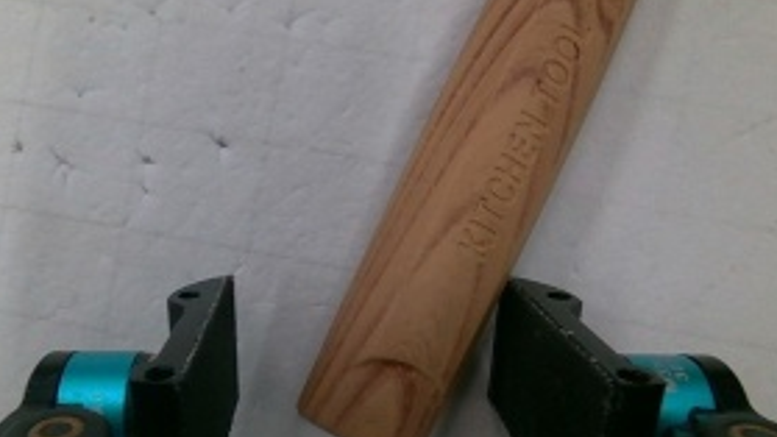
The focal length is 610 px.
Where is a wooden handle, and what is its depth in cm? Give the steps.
Position in the image: (527, 70)
Edge pixels: (411, 162), (532, 219)
Size in the image = √((532 − 411)² + (219 − 162)²) = 134 px
Physical size ≈ 2.0 cm
Distance from the camera = focal length × physical size / size in the image = 610 × 2.0 / 134 = 9.1 cm
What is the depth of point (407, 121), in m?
0.110
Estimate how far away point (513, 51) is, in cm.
9.0
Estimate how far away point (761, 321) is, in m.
0.105
